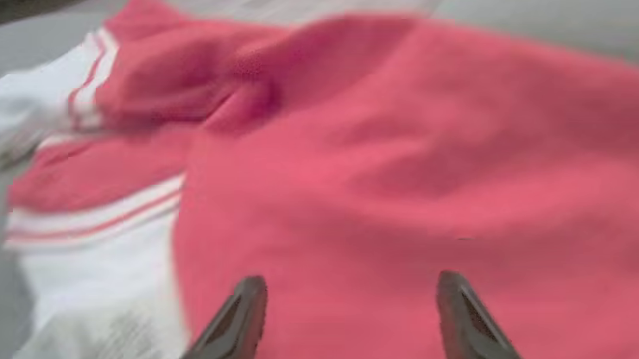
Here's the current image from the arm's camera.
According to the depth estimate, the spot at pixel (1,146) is 8.9 inches from the camera.
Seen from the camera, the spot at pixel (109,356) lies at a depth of 4.4 inches.
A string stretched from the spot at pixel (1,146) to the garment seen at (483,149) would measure 9.1 inches.
